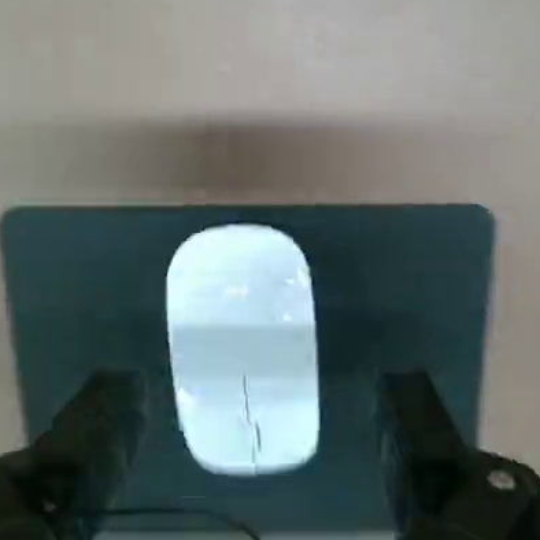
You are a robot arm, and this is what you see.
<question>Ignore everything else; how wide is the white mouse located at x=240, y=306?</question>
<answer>roughly 0.057 metres</answer>
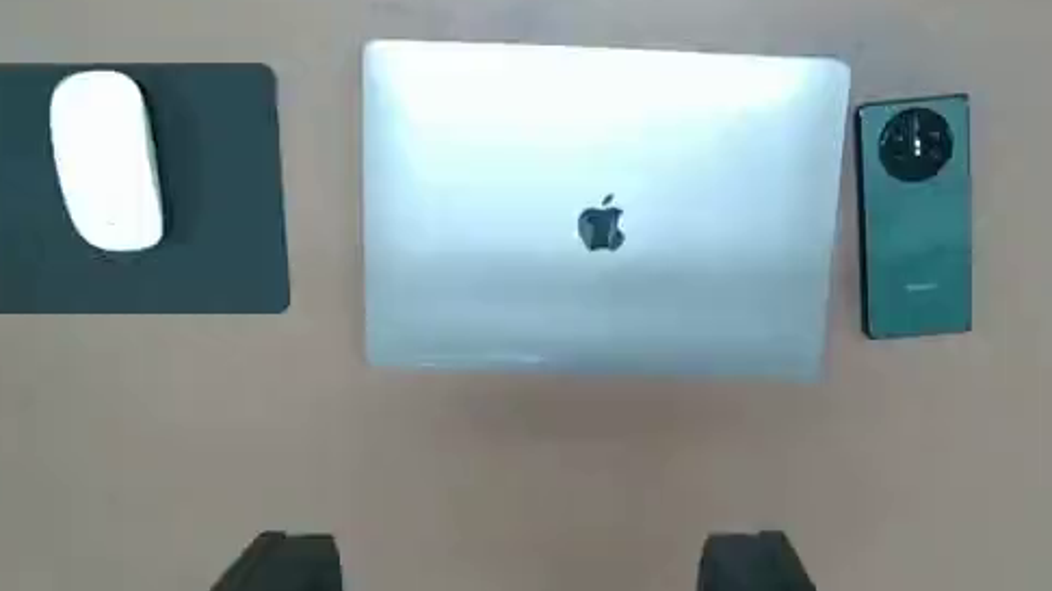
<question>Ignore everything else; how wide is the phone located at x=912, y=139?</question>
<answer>roughly 0.073 metres</answer>
